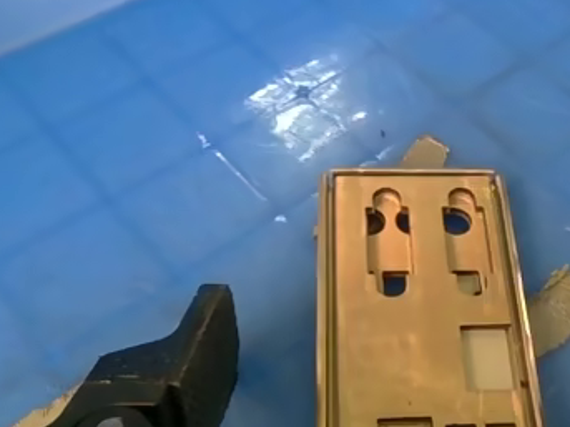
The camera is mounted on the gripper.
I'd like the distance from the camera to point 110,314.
19.0cm
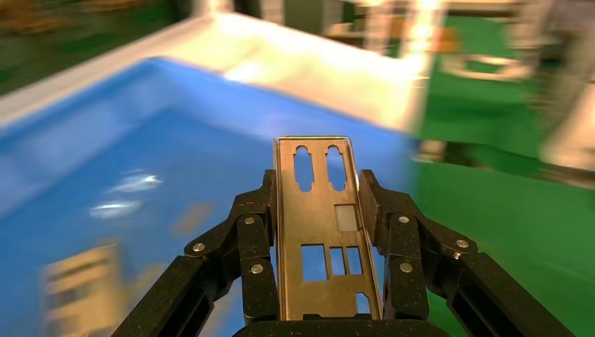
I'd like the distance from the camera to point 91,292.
25.0cm
